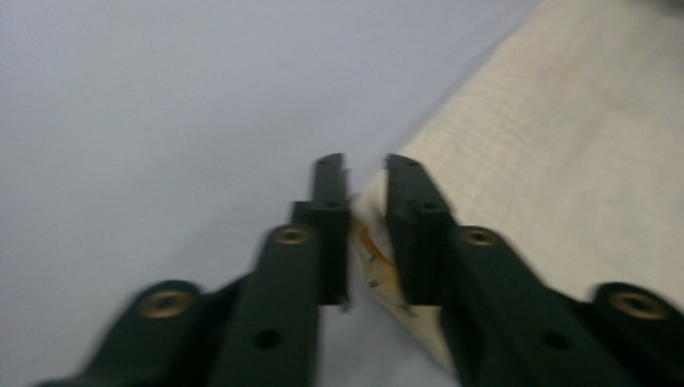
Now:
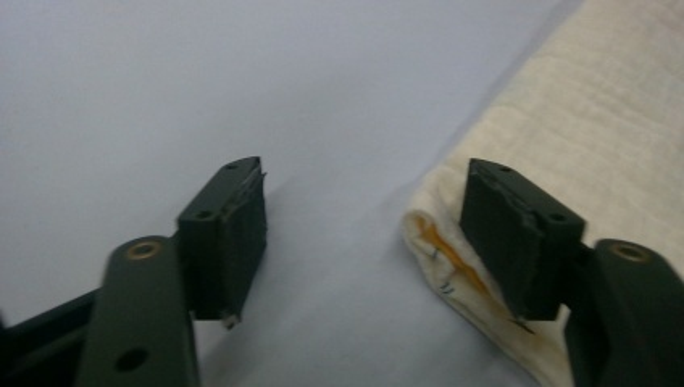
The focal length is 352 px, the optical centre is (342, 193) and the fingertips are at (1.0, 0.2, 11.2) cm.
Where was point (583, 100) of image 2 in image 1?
[494, 128]
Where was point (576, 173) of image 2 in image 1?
[490, 186]
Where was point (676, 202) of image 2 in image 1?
[555, 217]
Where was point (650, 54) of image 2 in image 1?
[544, 95]
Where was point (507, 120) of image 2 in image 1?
[435, 139]
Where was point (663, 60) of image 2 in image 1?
[553, 100]
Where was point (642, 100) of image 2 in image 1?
[539, 131]
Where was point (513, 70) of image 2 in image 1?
[438, 105]
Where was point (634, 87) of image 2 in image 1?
[533, 120]
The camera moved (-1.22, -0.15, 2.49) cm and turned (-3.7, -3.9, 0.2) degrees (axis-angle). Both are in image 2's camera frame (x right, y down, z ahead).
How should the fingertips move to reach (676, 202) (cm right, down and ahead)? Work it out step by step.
Same point in image 1: (555, 217)
Lens distortion: small
With the camera's turn undone = (555, 217) rotated by (3.7, 3.9, -0.2) degrees = (589, 194)
Disparity in x = 589 - 676 = -87 px
Pixels from centre = 589 - 342 = 247 px
Depth = (focal length * move right - pixels from centre * move ahead) / disparity = (352 * (-1.22) - 247 * 2.49) / (-87) = (-429.44 - 615.03) / (-87) = -1044.47 / (-87) = 12.0 cm
Right of the camera = (x - centre x) * depth / focal length = (676 - 342) * 12.0 / 352 = 11.4 cm
Down from the camera = (y - centre y) * depth / focal length = (202 - 193) * 12.0 / 352 = 0.3 cm
Offset = (right, down, depth) - fingertips = (11.4, 0.3, 12.0) - (1.0, 0.2, 11.2) = (10.4, 0.1, 0.8) cm
Between the fingers? no
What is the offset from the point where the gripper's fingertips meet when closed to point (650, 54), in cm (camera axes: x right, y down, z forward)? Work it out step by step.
Same point in image 1: (544, 95)
Lens distortion: small
With the camera's turn undone = (544, 95) rotated by (3.7, 3.9, -0.2) degrees = (582, 64)
Disparity in x = 582 - 650 = -68 px
Pixels from centre = 582 - 342 = 240 px
Depth = (focal length * move right - pixels from centre * move ahead) / disparity = (352 * (-1.22) - 240 * 2.49) / (-68) = (-429.44 - 597.6) / (-68) = -1027.04 / (-68) = 15.1 cm
Right of the camera ~ 13.4 cm
Down from the camera ~ -6.1 cm
Offset = (right, down, depth) - fingertips = (13.4, -6.1, 15.1) - (1.0, 0.2, 11.2) = (12.4, -6.3, 3.9) cm
Between the fingers? no
